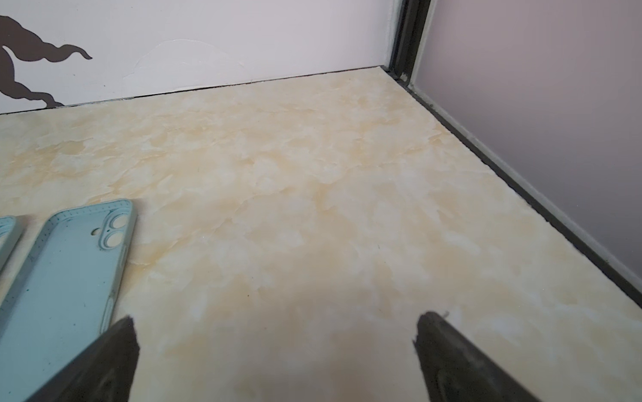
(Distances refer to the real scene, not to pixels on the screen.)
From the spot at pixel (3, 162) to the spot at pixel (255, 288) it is 32.7 centimetres.
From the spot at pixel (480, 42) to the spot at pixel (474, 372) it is 40.9 centimetres.
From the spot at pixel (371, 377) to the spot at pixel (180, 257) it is 14.9 centimetres.
